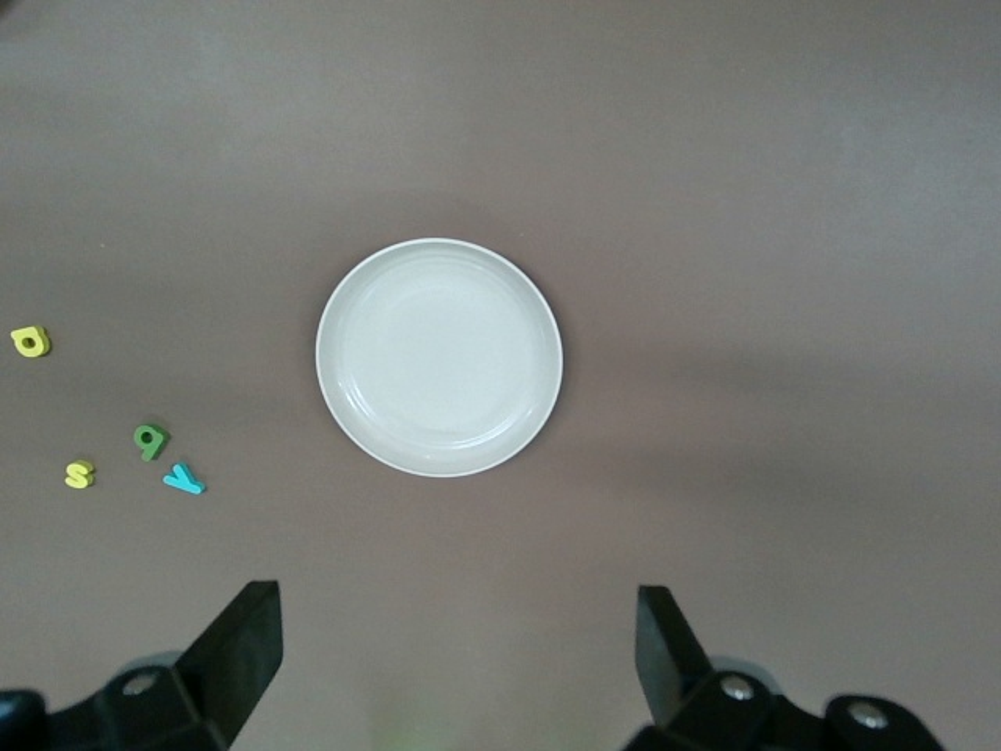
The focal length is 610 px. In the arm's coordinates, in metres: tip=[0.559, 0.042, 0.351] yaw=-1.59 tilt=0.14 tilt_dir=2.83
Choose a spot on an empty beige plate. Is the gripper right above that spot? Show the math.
Empty beige plate: at (437, 359)
Spot straight below the gripper: (504, 345)
Offset right in the picture ≈ -0.056 m
Offset up in the picture ≈ -0.011 m
Picture right, in the arm's axes = (cos(yaw), sin(yaw)) = (cos(-1.59), sin(-1.59)) = (-0.019, -1.000)
Picture up, in the arm's axes = (-sin(yaw), cos(yaw)) = (1.000, -0.019)
Move = offset right * picture right + offset up * picture up = -0.056 * (-0.019, -1.000) + (-0.011) * (1.000, -0.019) = (-0.010, 0.056) m
New position = tip + move = (0.559, 0.042) + (-0.010, 0.056) = (0.549, 0.098) m
Length of the move = sqrt((-0.010)^2 + 0.056^2) = 0.057 m
Lined up (within 0.02 m)? 0.057 >= 0.02, so no
